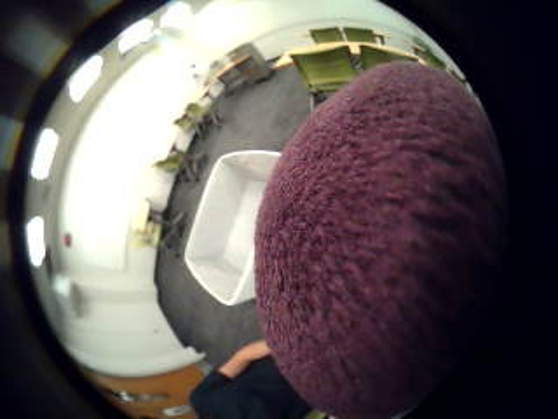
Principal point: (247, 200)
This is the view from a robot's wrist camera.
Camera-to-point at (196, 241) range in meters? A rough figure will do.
0.42 m

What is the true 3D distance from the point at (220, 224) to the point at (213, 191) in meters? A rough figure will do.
0.12 m

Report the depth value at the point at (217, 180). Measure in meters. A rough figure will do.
0.44 m

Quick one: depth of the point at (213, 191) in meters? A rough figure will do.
0.44 m

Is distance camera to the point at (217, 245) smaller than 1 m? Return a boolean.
true

